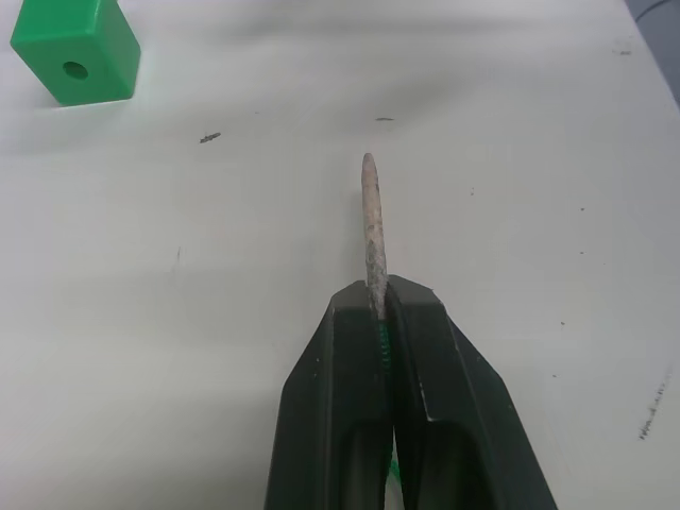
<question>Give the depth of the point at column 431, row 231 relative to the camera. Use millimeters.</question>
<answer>Roughly 122 millimeters</answer>
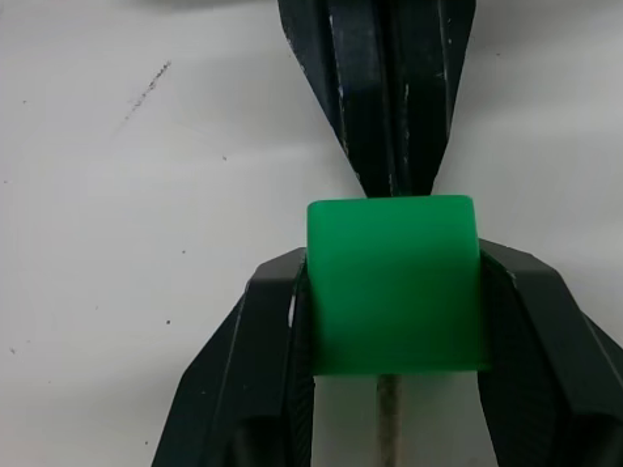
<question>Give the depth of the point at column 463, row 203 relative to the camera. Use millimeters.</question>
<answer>Roughly 82 millimeters</answer>
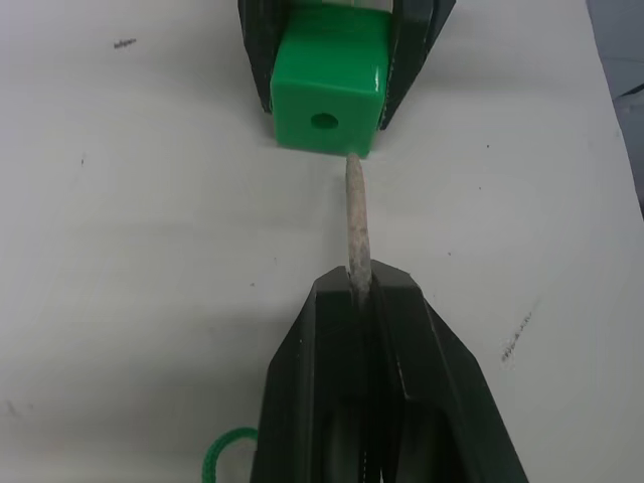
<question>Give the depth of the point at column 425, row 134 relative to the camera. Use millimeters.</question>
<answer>Roughly 121 millimeters</answer>
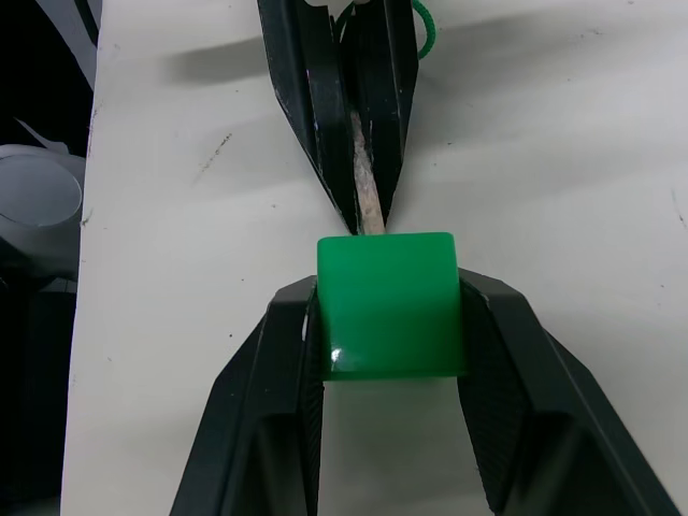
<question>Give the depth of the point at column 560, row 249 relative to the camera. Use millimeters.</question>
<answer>Roughly 109 millimeters</answer>
